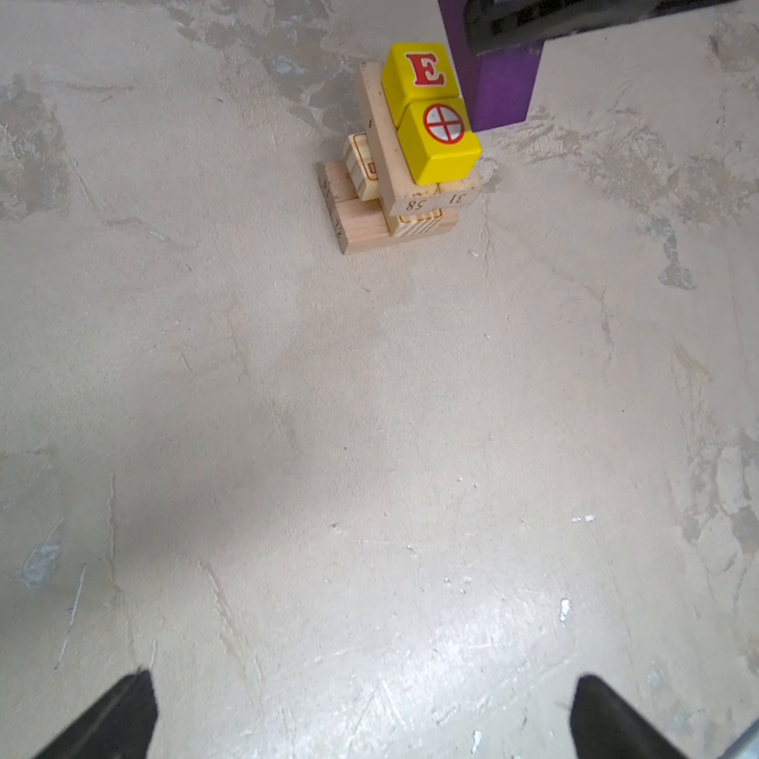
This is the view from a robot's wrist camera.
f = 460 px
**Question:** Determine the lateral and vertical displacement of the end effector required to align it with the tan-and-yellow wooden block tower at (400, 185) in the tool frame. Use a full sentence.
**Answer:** The in-plane displacement from the gripper axis to the tan-and-yellow wooden block tower at (400, 185) amounts to 21 millimetres to the right and 72 millimetres up.

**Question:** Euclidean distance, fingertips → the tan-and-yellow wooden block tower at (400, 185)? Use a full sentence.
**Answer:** Measured from the fingertips, the tan-and-yellow wooden block tower at (400, 185) is 198 millimetres away.

